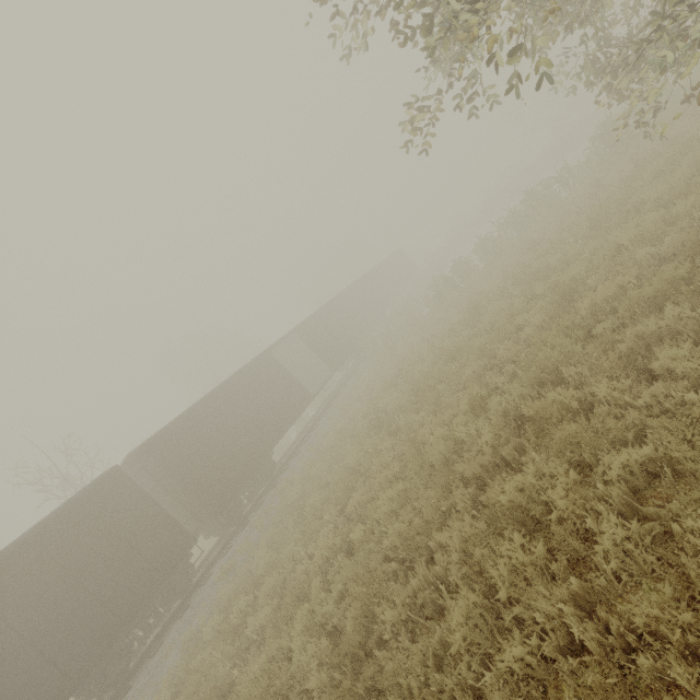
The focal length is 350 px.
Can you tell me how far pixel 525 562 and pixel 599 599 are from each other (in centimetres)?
65

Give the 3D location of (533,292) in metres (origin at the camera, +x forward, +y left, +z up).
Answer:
(9.80, -5.13, 1.61)

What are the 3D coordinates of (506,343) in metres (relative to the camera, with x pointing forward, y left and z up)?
(8.68, -3.89, 0.15)

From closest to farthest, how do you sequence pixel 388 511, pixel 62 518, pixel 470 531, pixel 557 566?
pixel 557 566
pixel 470 531
pixel 388 511
pixel 62 518

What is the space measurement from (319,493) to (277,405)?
7368 mm

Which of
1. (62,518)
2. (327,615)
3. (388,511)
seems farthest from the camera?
(62,518)

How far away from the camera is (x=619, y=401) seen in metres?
4.59

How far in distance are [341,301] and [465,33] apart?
23.1 m

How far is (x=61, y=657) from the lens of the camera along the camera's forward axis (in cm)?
844

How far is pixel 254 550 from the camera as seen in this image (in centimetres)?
1045

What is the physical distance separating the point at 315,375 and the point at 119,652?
1726cm

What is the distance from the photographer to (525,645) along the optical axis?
10.0 feet

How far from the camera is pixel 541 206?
55.5 ft

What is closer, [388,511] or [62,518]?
[388,511]

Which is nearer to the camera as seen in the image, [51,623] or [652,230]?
[652,230]

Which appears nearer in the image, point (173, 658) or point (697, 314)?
point (697, 314)

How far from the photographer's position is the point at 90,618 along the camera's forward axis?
910 centimetres

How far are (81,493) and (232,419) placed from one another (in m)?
5.65

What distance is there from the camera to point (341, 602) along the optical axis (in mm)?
5707

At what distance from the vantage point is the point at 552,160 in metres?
34.8

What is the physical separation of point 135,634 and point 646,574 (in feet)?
41.3

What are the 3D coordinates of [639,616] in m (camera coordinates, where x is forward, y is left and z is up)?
(2.66, -2.20, -2.02)

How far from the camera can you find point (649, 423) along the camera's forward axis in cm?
392
